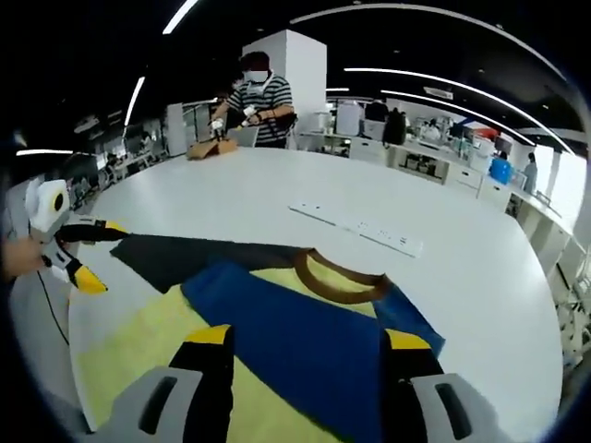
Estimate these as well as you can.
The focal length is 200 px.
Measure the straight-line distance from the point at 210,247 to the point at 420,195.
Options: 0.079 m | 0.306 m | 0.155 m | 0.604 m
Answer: 0.604 m
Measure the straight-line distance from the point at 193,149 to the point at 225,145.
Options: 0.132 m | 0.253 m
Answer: 0.253 m
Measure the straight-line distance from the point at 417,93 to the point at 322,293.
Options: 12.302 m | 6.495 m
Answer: 6.495 m
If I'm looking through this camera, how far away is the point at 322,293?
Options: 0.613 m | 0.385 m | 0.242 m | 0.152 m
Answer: 0.242 m
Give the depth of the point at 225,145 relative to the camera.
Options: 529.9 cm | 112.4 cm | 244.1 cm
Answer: 112.4 cm
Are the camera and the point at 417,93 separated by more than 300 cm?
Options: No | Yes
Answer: Yes
